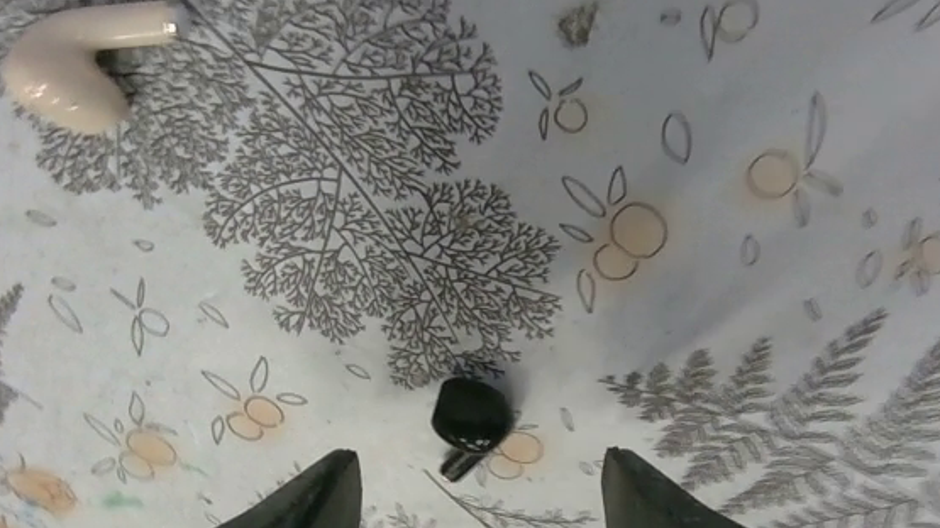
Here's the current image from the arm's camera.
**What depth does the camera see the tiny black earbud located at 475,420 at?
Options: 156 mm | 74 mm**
156 mm

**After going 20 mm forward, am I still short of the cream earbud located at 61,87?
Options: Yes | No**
Yes

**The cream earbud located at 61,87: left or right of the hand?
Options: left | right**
left

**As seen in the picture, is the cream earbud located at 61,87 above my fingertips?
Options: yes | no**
yes

